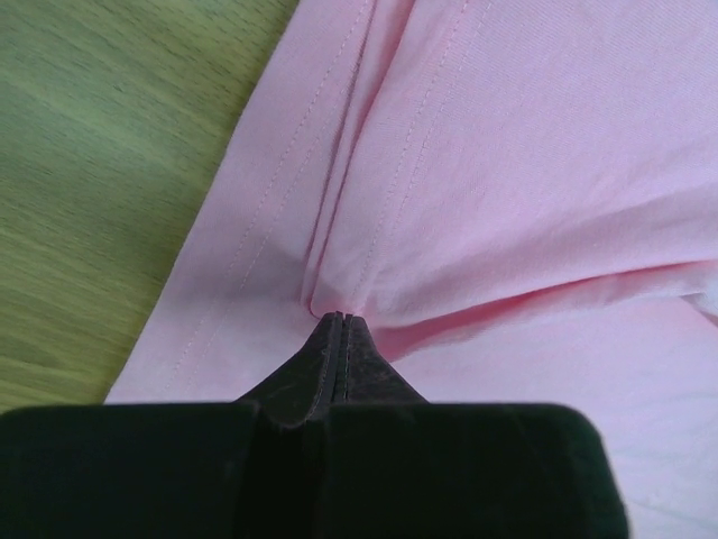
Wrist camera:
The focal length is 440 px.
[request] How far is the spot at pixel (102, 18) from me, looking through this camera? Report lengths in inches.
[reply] Relative to the camera, the spot at pixel (102, 18) sits at a depth of 4.2 in.
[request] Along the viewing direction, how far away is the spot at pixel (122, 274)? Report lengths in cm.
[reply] The spot at pixel (122, 274) lies at roughly 13.9 cm from the camera.
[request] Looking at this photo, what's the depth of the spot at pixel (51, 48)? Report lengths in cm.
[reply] The camera sees the spot at pixel (51, 48) at a depth of 10.8 cm.
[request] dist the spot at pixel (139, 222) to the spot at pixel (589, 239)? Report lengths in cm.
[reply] Measured in 3D, the distance from the spot at pixel (139, 222) to the spot at pixel (589, 239) is 15.7 cm.
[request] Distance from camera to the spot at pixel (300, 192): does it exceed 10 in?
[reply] no
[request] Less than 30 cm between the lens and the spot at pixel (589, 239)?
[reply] yes
